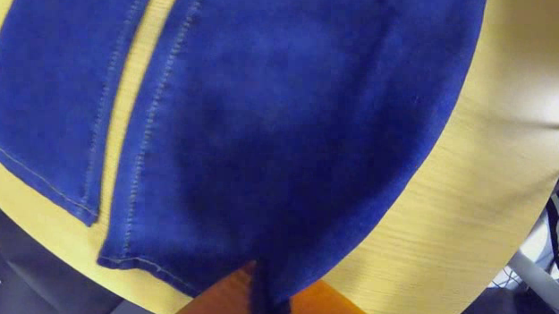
### depth check: the spot at 160,198 vs the spot at 175,6, which is farther
A. the spot at 160,198
B. the spot at 175,6
A

### Please compute the straight-line distance between the spot at 31,196 and the spot at 150,76.
A. 0.186 m
B. 0.096 m
A

### Estimate the true distance between the spot at 200,193 and the spot at 175,6.
A. 0.222 m
B. 0.120 m
B

### Could you figure out which of the spot at 327,70 and the spot at 200,193 is farther away?
A. the spot at 200,193
B. the spot at 327,70
A

### distance camera the spot at 193,238
A. 0.503 m
B. 0.157 m
C. 0.281 m
B

### how far away is the spot at 150,76 from the camera in this shot
A. 0.283 m
B. 0.559 m
C. 0.143 m
C

